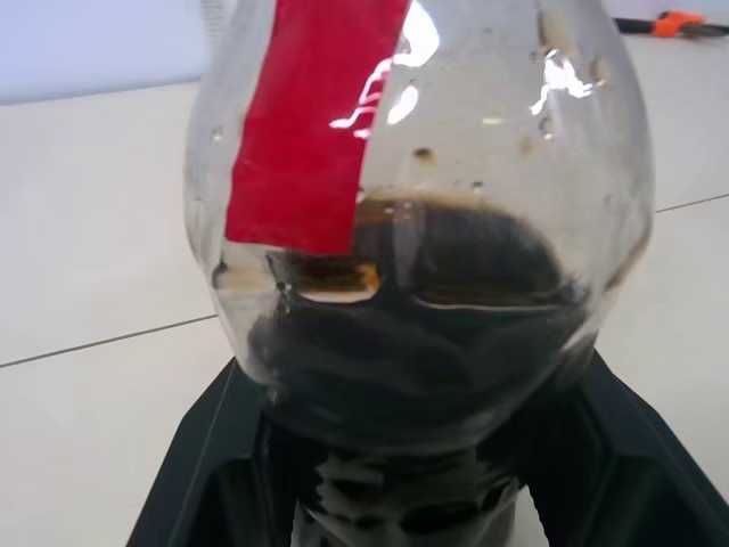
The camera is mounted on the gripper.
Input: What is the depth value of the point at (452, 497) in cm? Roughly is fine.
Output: 7 centimetres
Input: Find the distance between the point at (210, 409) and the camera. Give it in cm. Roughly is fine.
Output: 7 centimetres
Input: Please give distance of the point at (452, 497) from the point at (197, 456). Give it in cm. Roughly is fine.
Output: 4 centimetres
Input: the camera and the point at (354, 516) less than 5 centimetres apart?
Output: no
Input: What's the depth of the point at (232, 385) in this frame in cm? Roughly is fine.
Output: 7 centimetres
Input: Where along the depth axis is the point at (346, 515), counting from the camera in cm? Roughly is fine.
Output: 7 centimetres
